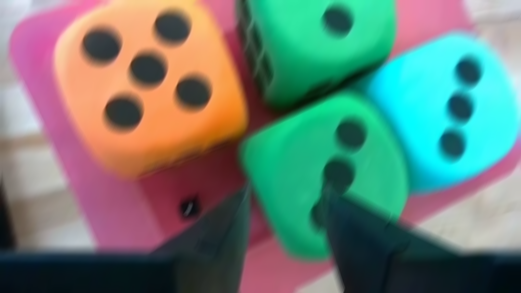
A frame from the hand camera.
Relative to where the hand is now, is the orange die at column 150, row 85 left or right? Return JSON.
{"result": "left"}
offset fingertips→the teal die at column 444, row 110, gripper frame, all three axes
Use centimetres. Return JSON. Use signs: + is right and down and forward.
{"right_cm": 9.0, "down_cm": -2.6, "forward_cm": 4.7}
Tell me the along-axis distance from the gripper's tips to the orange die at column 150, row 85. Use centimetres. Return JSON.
{"result_cm": 2.7}
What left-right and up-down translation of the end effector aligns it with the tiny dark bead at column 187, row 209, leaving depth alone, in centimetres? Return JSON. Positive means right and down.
{"right_cm": -6.7, "down_cm": 5.5}
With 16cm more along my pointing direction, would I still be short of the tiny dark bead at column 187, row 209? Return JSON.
{"result": false}
